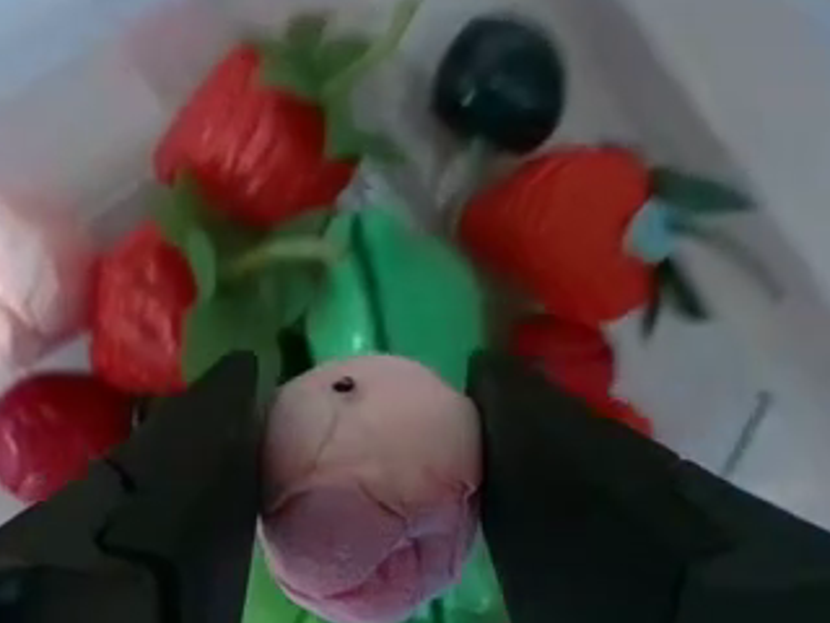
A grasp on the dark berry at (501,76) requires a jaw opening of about 2.2cm.
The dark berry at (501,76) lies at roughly 14.4cm from the camera.
